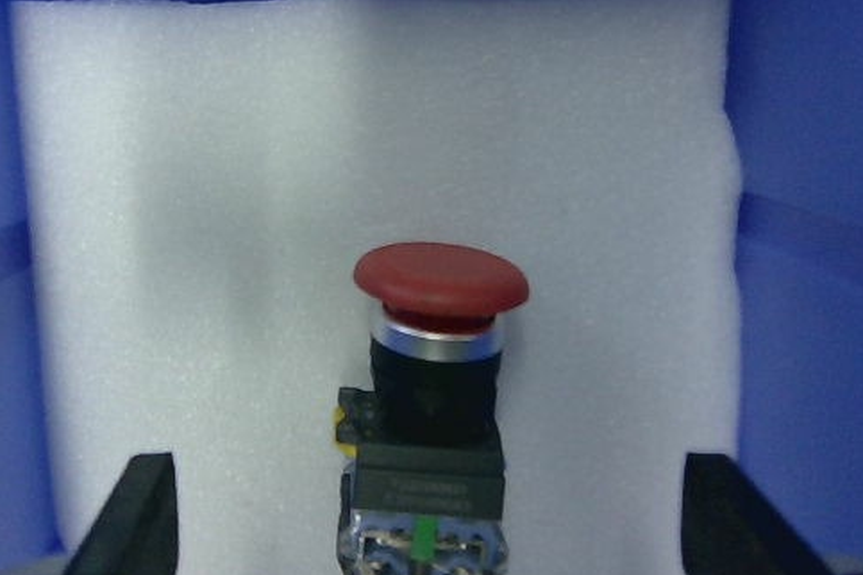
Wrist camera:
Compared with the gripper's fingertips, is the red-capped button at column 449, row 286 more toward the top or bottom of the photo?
Top

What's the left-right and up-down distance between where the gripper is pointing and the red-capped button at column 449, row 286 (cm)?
Right 0.3 centimetres; up 3.2 centimetres

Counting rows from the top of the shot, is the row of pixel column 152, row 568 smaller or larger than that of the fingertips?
Larger

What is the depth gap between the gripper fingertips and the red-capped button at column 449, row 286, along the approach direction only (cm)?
About 1.6 centimetres

